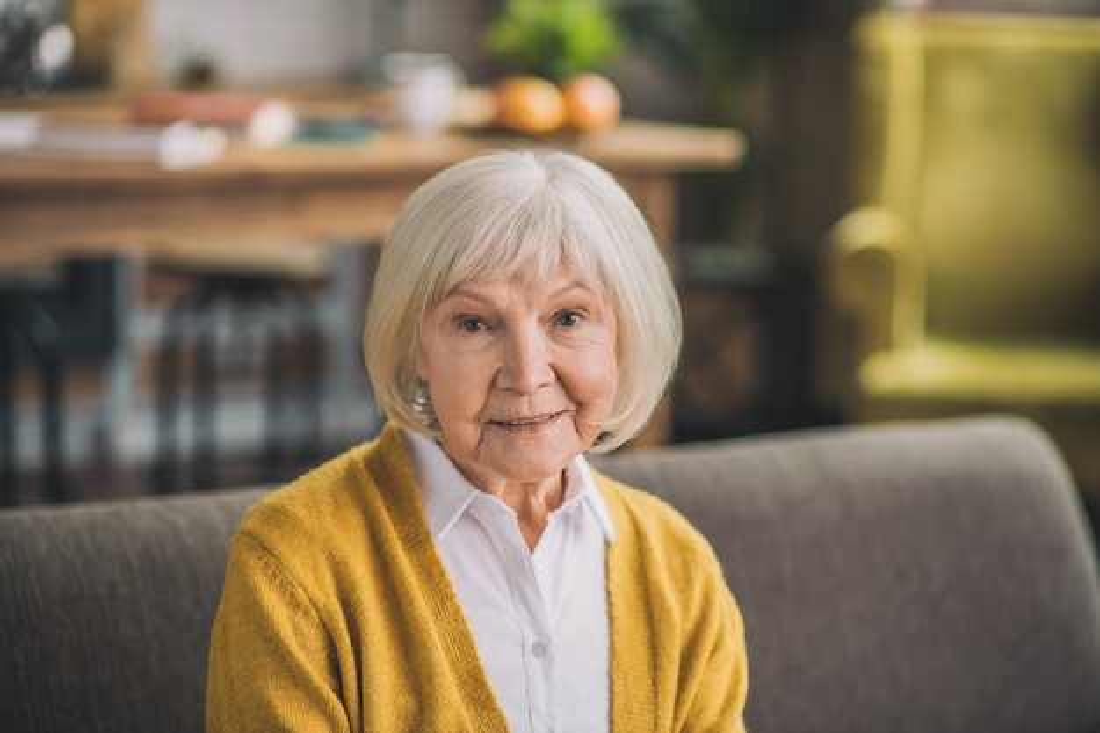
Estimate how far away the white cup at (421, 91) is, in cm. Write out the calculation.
Opposite edges: (382, 75), (462, 75)
Actual size ≈ 16.0 cm
Size in pixels = 462 − 382 = 80 px
Focal length ≈ 1540 px
Distance = focal length × actual size ÷ size in pixels = 1540 × 16.0 ÷ 80 = 308.0 cm
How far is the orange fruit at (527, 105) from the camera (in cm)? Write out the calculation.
Opposite edges: (497, 105), (565, 105)
Actual size ≈ 13.2 cm
Size in pixels = 565 − 497 = 68 px
Distance = focal length × actual size ÷ size in pixels = 1540 × 13.2 ÷ 68 = 298.9 cm
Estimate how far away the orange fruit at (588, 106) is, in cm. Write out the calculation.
Opposite edges: (590, 72), (590, 133)
Actual size ≈ 11.9 cm
Size in pixels = 133 − 72 = 61 px
Distance = focal length × actual size ÷ size in pixels = 1540 × 11.9 ÷ 61 = 300.4 cm
